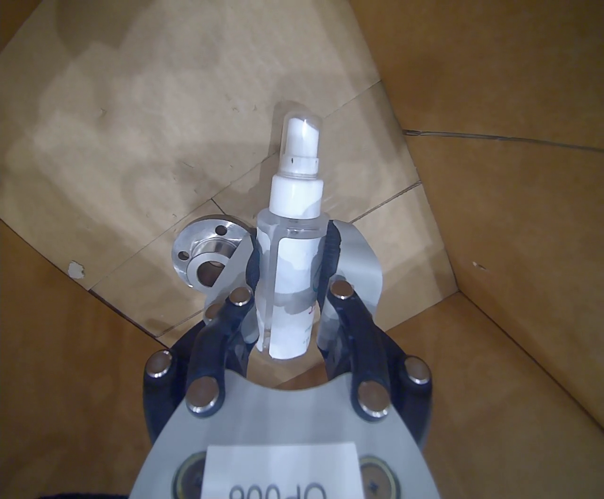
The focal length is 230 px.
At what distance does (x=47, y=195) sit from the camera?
4.71 inches

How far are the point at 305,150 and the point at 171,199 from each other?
8.1cm

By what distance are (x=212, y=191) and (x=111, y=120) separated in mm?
58

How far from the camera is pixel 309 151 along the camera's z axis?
0.100 m

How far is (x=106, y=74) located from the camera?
98 millimetres

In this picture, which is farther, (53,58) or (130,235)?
(130,235)

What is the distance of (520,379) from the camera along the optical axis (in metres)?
0.121

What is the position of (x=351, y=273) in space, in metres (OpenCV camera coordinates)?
(0.025, 0.013, 0.095)

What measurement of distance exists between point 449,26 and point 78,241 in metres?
0.201

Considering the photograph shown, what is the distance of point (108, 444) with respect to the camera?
115 mm

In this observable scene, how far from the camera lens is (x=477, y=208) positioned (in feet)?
0.332

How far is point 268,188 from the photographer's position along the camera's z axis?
13.2 centimetres

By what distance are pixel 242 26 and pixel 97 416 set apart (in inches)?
8.34

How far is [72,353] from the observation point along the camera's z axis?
12.4 cm

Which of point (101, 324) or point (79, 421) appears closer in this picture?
point (79, 421)

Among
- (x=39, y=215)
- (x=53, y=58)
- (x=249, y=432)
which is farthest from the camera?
(x=39, y=215)

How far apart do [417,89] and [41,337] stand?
223 millimetres

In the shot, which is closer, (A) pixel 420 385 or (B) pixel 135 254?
(A) pixel 420 385

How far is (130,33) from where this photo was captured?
0.092 metres

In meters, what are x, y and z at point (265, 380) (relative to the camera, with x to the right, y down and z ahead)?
(-0.024, 0.129, 0.212)

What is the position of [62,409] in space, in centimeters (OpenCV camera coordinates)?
(-11.6, 8.5, 10.6)

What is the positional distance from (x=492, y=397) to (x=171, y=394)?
0.568 ft

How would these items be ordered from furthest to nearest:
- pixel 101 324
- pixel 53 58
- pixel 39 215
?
1. pixel 101 324
2. pixel 39 215
3. pixel 53 58
